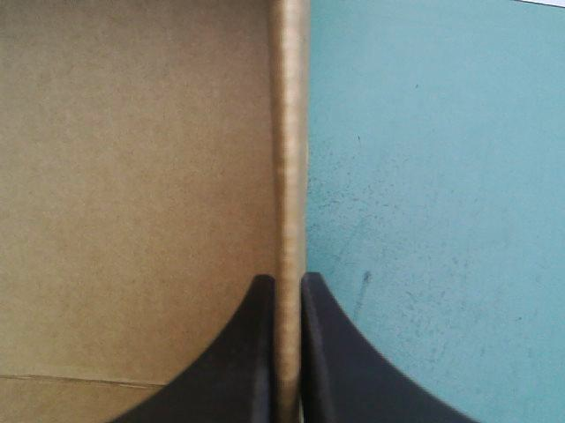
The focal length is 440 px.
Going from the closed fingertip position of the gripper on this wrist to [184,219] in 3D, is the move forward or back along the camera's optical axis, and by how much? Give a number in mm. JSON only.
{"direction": "forward", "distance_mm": 44}

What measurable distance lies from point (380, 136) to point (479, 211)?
0.121 meters

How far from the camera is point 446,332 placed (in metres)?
0.380

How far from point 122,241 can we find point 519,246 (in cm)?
36.2

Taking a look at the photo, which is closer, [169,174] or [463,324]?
[169,174]

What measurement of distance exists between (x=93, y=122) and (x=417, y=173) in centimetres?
34.0

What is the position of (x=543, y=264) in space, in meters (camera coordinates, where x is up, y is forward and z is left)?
(-0.066, 0.392, -0.233)

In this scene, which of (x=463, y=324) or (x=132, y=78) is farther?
(x=463, y=324)

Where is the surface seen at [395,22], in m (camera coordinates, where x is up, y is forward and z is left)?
(0.194, 0.504, -0.131)

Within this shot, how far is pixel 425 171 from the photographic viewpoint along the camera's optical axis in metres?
0.435

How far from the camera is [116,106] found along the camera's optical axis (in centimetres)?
16.2

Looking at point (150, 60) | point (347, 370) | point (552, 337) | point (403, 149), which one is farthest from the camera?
point (403, 149)

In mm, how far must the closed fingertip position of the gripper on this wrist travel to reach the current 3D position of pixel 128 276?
79

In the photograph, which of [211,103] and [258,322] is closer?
[258,322]

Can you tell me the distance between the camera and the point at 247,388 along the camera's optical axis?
68 millimetres

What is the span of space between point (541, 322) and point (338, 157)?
0.762ft

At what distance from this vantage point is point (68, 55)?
0.529 feet

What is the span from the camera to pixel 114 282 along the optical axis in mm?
173

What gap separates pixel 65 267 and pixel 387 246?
303mm

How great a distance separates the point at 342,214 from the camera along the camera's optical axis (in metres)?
0.428

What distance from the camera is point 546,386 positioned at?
1.175 feet

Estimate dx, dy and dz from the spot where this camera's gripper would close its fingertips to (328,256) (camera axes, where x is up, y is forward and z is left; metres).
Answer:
(-0.030, 0.291, -0.043)

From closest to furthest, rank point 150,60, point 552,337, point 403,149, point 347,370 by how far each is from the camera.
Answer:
1. point 347,370
2. point 150,60
3. point 552,337
4. point 403,149

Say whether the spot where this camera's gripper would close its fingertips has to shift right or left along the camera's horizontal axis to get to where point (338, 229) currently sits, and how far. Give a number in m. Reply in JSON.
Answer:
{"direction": "right", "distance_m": 0.054}

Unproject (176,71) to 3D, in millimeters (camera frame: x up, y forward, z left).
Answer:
(43, 159, 38)

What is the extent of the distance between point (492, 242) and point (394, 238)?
3.44 inches

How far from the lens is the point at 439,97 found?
46.4 cm
